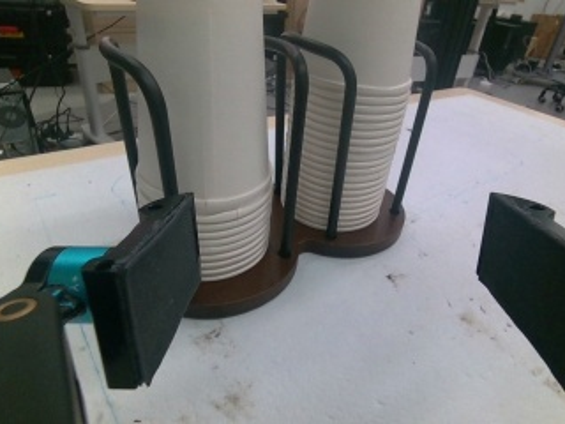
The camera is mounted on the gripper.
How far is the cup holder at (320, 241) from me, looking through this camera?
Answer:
0.257 meters.
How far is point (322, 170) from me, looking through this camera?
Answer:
0.240 meters.
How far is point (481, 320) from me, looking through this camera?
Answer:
0.222 meters.
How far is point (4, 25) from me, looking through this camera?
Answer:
2.095 meters.
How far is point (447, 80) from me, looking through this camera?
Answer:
1.385 meters.
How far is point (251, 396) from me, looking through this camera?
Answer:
0.176 meters.
